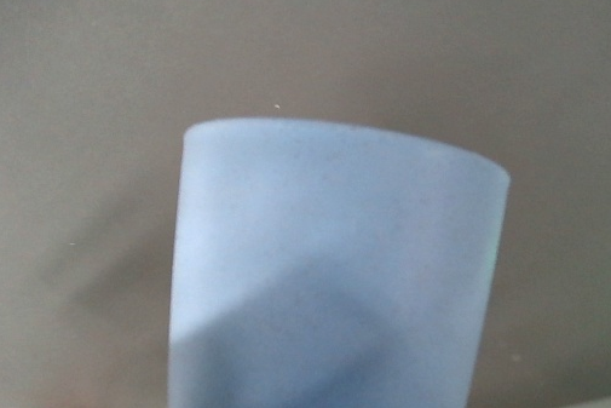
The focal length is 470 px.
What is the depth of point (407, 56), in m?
0.462
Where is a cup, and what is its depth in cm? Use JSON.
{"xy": [336, 245], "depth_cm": 8.3}
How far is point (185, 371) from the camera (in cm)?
10.0
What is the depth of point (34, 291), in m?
0.790
